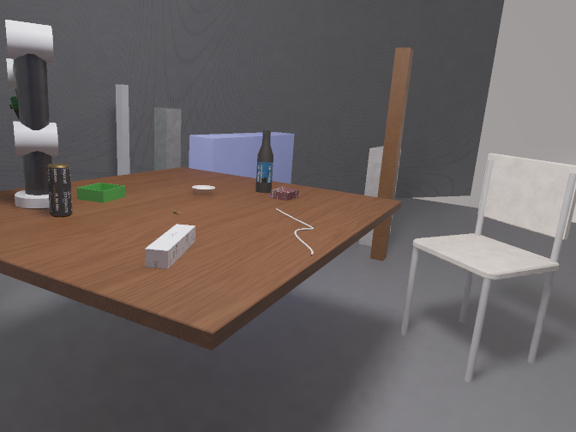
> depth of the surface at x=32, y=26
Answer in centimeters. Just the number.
110
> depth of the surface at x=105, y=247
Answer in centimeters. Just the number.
94
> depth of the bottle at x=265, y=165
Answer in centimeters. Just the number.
162
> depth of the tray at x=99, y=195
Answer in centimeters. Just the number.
132
